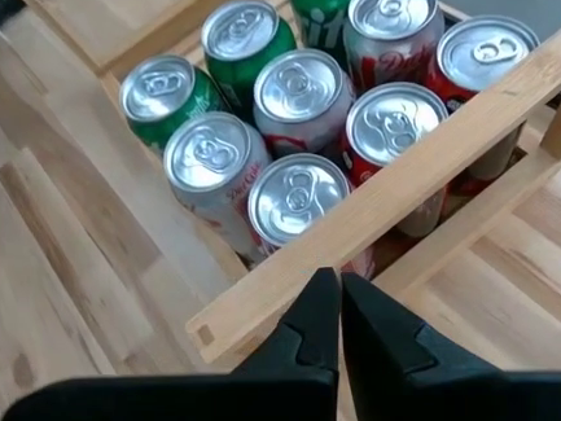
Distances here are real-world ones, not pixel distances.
The distance separating the spot at pixel column 281, row 7 and the spot at pixel column 560, row 245 is roughly 14 inches.
The estimated depth of the spot at pixel column 369, row 65 from the camera is 10 inches.
Relative to the camera, the spot at pixel column 560, row 245 sits at a depth of 12 inches.
The camera is separated from the spot at pixel column 27, row 140 by 19 inches.
Between the spot at pixel column 490, row 51 and the spot at pixel column 219, row 330, the lens is nearest to the spot at pixel column 219, row 330.
The real-world distance between the spot at pixel column 369, row 65 and the spot at pixel column 285, row 40 is approximately 2 inches.
The camera is separated from the spot at pixel column 285, row 40 by 10 inches.
